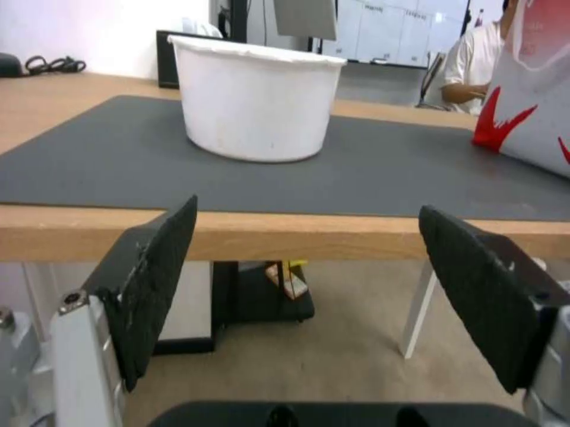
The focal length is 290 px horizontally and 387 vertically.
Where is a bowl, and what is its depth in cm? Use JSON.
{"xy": [256, 98], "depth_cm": 31.1}
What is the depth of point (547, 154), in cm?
45.0
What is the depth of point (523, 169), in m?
0.479
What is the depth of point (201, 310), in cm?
107.9
